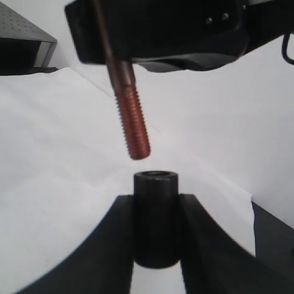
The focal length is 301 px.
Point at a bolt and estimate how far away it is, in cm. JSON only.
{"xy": [132, 116], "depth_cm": 11.1}
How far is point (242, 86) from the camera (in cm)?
69.7
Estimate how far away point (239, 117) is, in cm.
71.8
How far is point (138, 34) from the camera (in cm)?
10.4
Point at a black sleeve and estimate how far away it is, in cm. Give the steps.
Position in the image: (156, 220)
Edges: (156, 171), (157, 268)
Span in the image = √((157 - 156)² + (268 - 171)²) = 97 px
Real span ≈ 3.5 cm
Depth = focal length · real span / span in the image = 301 · 3.5 / 97 = 10.9 cm
